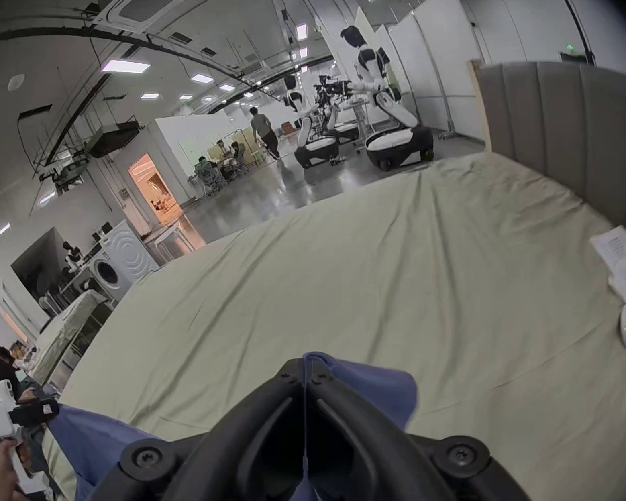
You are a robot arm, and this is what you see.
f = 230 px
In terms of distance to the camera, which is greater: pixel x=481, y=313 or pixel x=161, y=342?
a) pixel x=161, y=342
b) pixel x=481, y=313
a)
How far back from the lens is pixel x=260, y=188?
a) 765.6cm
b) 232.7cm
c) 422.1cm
c)
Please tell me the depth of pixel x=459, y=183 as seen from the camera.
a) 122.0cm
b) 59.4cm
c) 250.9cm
b)
